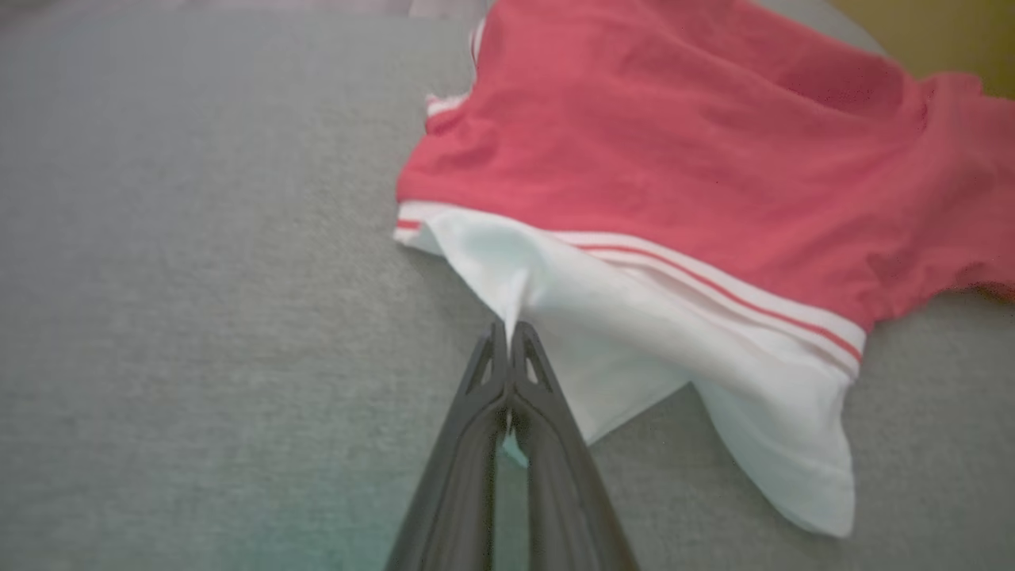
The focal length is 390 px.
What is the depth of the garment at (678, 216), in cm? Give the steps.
True span ≈ 20.2 cm
Edges: (431, 115), (909, 310)
Apparent span = √((909 − 431)² + (310 − 115)²) = 516 px
Distance = focal length × true span / apparent span = 390 × 20.2 / 516 = 15.3 cm
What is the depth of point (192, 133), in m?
0.163
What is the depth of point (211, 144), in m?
0.159
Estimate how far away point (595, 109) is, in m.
0.149
